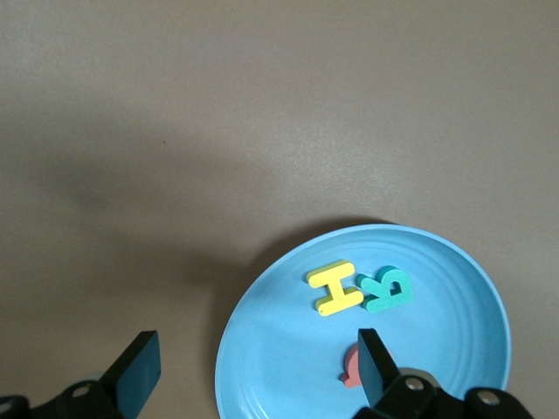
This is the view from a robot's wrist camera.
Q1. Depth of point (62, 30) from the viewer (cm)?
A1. 18.8 centimeters.

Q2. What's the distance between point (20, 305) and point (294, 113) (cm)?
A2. 20.6 centimeters.

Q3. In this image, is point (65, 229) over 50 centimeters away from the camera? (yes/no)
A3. No.

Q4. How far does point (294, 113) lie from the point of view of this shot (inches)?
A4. 8.3 inches.

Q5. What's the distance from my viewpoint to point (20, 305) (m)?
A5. 0.206 meters.

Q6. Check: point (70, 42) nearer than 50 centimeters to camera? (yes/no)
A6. Yes.

